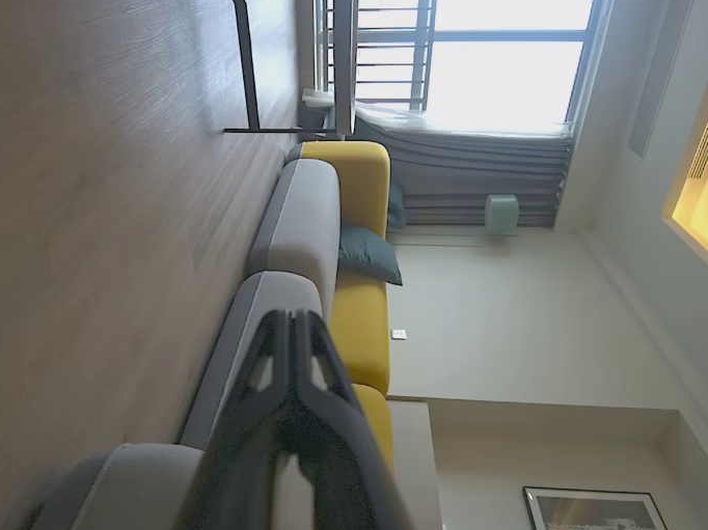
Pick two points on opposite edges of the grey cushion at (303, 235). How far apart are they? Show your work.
Real span ≈ 35.6 cm
Opposite edges: (259, 229), (338, 241)
Apparent span = √((338 - 259)² + (241 - 229)²) = 80 px
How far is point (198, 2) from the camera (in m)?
1.425
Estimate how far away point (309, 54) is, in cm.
331.3
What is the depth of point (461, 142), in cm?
337.5
